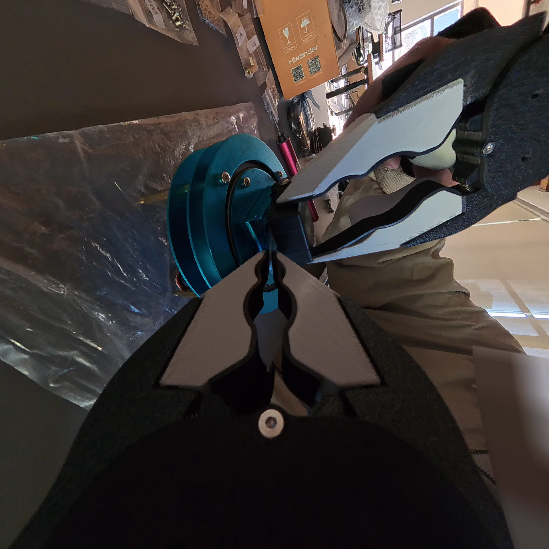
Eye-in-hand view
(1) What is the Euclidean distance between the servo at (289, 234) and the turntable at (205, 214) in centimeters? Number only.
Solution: 5.0
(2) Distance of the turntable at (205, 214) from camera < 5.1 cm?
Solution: No
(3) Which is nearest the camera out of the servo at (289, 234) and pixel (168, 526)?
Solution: pixel (168, 526)
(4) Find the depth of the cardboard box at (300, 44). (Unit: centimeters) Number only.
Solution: 30.4
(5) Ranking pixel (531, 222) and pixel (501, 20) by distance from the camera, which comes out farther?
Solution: pixel (501, 20)
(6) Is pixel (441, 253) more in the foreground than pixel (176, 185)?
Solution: No
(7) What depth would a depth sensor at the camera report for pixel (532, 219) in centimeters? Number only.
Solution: 339.2
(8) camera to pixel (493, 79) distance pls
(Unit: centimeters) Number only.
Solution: 10.6
